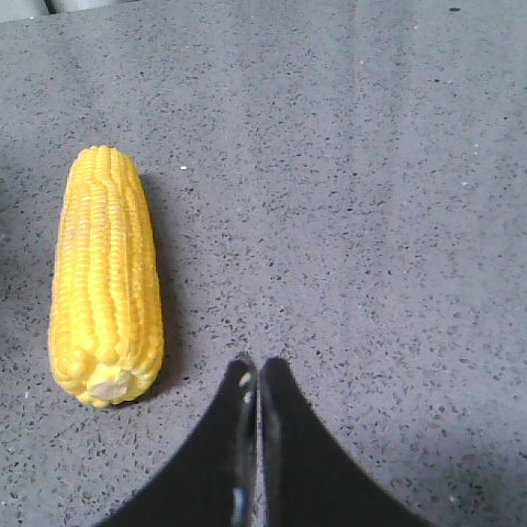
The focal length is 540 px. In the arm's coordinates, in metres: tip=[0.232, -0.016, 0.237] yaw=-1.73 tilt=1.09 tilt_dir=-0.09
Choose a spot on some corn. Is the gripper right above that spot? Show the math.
Corn: pixel (105, 328)
Spot straight below the gripper: below the picture
Gap right in the picture ≈ -0.074 m
Gap up in the picture ≈ 0.074 m
Picture right, in the arm's axes = (cos(yaw), sin(yaw)) = (cos(-1.73), sin(-1.73)) = (-0.159, -0.987)
Picture up, in the arm's axes = (-sin(yaw), cos(yaw)) = (0.987, -0.159)
Move = gap right · picture right + gap up · picture up = -0.074 · (-0.159, -0.987) + 0.074 · (0.987, -0.159) = (0.085, 0.061) m
New position = tip + move = (0.232, -0.016) + (0.085, 0.061) = (0.317, 0.045) m
Distance to move = √(0.085² + 0.061²) = 0.105 m
Lined up (within 0.02 m)? 0.105 ≥ 0.02, so no
